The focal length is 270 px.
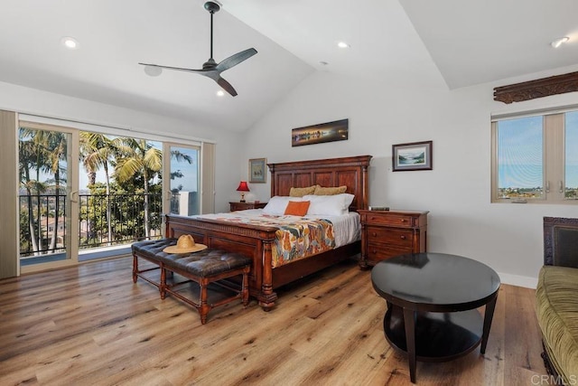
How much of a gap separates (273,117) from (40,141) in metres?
3.75

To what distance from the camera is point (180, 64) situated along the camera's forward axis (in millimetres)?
3822

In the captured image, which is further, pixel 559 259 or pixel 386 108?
pixel 386 108

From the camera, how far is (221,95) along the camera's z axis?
4730 millimetres

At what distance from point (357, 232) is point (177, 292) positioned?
2.47 meters

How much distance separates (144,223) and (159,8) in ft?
15.5

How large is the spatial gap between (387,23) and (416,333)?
2507 millimetres

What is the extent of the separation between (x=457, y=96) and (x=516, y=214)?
161 centimetres

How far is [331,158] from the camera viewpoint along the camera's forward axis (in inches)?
184

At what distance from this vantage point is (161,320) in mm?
2338

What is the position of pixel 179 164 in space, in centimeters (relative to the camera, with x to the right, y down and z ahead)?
(-213, -54, 530)

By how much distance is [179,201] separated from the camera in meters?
5.42

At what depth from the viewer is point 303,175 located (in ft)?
16.2

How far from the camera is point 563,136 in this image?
302 cm

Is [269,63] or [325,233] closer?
[325,233]

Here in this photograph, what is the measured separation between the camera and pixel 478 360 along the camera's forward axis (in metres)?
1.79

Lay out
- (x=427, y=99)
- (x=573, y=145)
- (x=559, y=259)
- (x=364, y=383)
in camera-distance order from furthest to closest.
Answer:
(x=427, y=99) > (x=573, y=145) > (x=559, y=259) > (x=364, y=383)

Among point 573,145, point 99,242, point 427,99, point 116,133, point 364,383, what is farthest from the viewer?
point 99,242

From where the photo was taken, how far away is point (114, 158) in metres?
6.27

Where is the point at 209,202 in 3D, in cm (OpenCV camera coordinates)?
(-165, 19, 571)

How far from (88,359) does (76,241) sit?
115 inches

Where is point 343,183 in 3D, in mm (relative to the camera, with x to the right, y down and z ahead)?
(889, -162, 4453)

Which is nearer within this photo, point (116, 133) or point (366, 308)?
point (366, 308)
